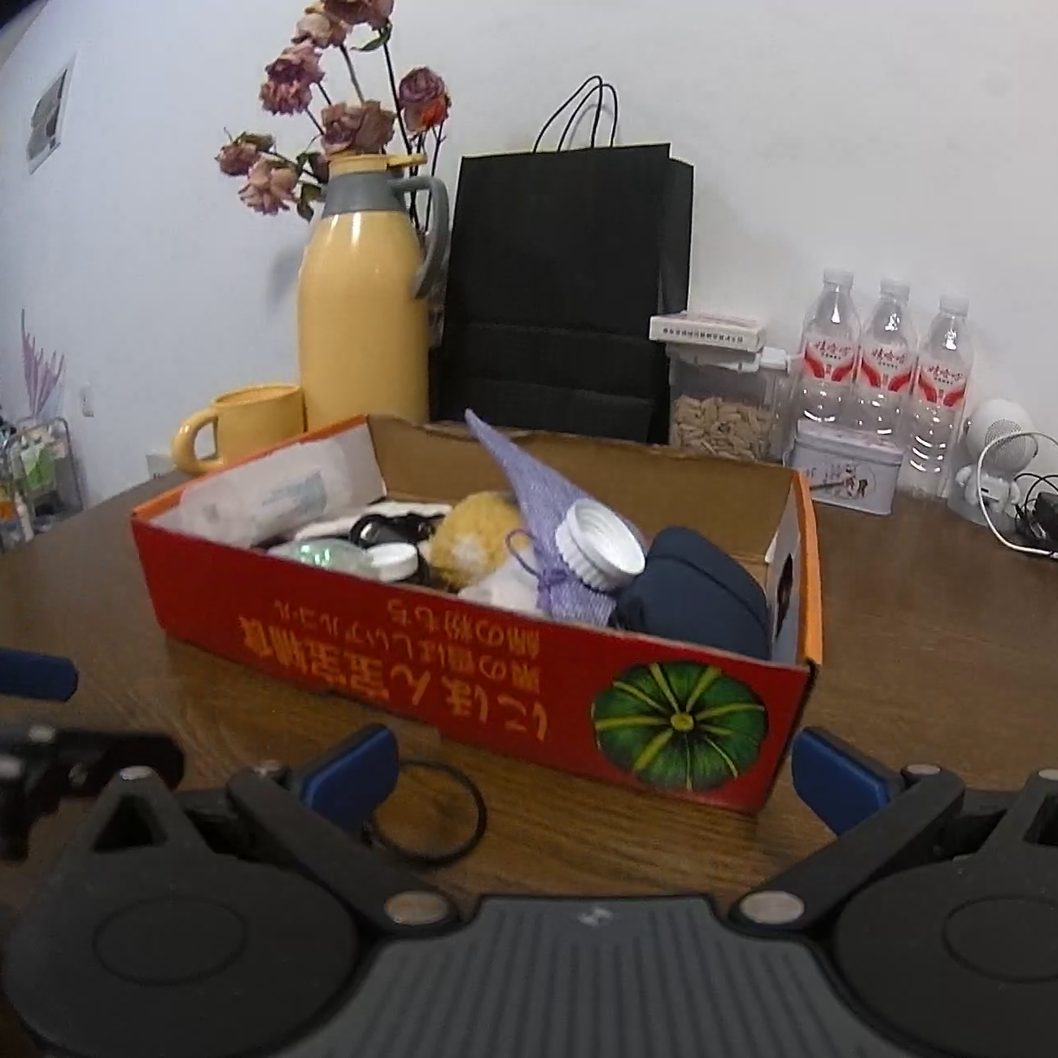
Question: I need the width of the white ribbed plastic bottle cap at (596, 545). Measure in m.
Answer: 0.04 meters

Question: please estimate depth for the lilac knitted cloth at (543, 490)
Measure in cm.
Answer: 28 centimeters

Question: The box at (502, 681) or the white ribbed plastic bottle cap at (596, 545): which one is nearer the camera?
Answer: the box

